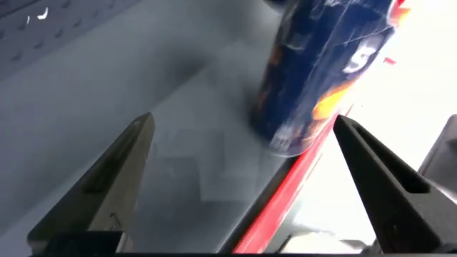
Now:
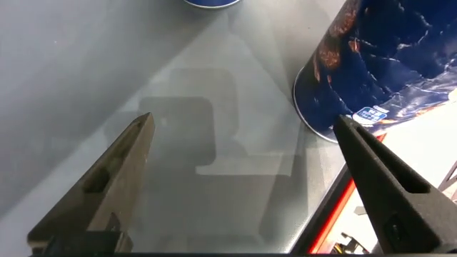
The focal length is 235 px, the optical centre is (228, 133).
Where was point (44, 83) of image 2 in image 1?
[101, 98]
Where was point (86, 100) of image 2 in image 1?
[128, 108]
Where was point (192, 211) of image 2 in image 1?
[194, 175]
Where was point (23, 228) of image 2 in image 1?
hidden
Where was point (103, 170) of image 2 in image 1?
on the gripper
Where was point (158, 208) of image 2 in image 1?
[172, 173]
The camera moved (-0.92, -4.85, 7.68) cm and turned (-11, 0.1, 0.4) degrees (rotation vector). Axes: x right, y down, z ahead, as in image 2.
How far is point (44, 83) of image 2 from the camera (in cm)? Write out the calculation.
Same point in image 1: (101, 98)
Lens distortion: small
With the camera's turn undone = (101, 98) rotated by (11, -0.1, -0.4) degrees = (94, 51)
Disparity in x = 94 - 44 = 50 px
Pixels from centre = 94 - 228 = -134 px
Depth = (focal length · move right - pixels from centre · move ahead) / disparity = (235 · (-0.92) - (-134) · 7.68) / 50 = (-216.2 - (-1029.12)) / 50 = 812.92 / 50 = 16.3 cm
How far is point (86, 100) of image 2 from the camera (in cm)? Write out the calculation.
Same point in image 1: (128, 108)
Lens distortion: small
With the camera's turn undone = (128, 108) rotated by (11, -0.1, -0.4) degrees = (123, 62)
Disparity in y = 62 - 100 = -38 px
Pixels from centre = 62 - 133 = -71 px
Depth = (focal length · move down - pixels from centre · move ahead) / disparity = (235 · (-4.85) - (-71) · 7.68) / (-38) = (-1139.75 - (-545.28)) / (-38) = -594.47 / (-38) = 15.6 cm
